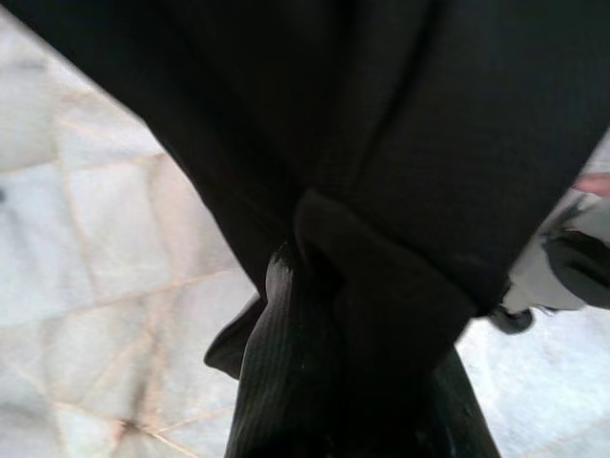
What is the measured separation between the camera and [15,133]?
760 mm

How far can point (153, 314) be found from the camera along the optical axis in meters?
0.698

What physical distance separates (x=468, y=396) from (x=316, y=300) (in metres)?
0.033

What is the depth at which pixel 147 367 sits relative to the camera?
69.1 cm

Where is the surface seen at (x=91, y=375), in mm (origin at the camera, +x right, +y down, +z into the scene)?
(-388, 256, 682)

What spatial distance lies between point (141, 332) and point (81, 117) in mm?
438

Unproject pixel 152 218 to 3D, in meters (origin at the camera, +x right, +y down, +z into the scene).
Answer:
(-0.298, -0.022, 0.723)

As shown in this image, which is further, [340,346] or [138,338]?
[138,338]

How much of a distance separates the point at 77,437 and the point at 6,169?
1.698 ft

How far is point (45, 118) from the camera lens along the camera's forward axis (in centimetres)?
76.4

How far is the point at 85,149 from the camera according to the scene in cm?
74.7

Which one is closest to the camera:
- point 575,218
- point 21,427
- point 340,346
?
point 340,346

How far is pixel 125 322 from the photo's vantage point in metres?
0.696

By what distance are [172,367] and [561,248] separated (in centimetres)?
63.5

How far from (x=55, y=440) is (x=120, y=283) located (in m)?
0.282

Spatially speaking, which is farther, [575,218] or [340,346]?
[575,218]

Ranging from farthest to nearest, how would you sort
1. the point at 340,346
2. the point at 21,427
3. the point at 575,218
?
the point at 21,427, the point at 575,218, the point at 340,346

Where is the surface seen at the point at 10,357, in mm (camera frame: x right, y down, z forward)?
(-534, 225, 685)

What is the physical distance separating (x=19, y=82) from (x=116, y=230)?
38.4 cm

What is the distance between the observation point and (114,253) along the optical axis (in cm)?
71.4

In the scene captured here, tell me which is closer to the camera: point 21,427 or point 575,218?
point 575,218

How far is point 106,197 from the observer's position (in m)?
0.730

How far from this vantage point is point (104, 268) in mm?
709
